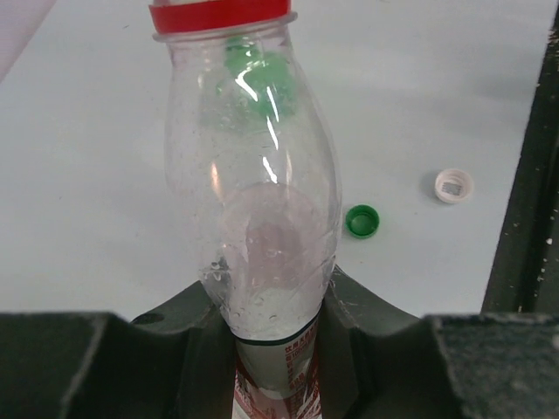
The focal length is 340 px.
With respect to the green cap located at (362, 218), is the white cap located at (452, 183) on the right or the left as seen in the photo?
right
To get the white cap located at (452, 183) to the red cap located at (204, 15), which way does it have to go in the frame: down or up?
up
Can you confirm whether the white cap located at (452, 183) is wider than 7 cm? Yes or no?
no
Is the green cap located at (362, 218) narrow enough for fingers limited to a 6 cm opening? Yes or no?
yes
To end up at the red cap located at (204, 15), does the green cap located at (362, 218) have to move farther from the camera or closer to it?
closer
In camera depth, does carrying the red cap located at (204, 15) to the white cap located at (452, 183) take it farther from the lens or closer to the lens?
farther
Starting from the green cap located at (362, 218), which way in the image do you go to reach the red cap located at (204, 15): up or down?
up
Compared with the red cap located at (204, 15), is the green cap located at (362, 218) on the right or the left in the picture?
right
